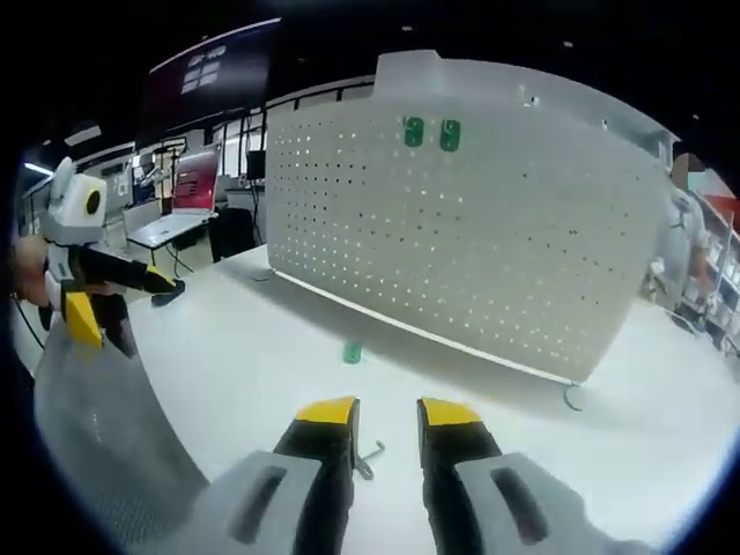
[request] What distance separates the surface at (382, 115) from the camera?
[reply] Estimated at 29.9 cm.
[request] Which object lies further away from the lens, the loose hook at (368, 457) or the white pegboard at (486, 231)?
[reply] It would be the white pegboard.
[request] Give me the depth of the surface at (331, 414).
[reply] Roughly 7.9 cm.
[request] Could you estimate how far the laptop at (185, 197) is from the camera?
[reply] Maybe 64.3 cm.
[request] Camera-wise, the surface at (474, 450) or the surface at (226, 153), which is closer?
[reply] That's the surface at (474, 450).
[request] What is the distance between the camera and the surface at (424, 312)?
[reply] The depth is 39.3 cm.
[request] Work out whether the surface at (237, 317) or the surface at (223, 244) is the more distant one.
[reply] The surface at (223, 244) is further away.
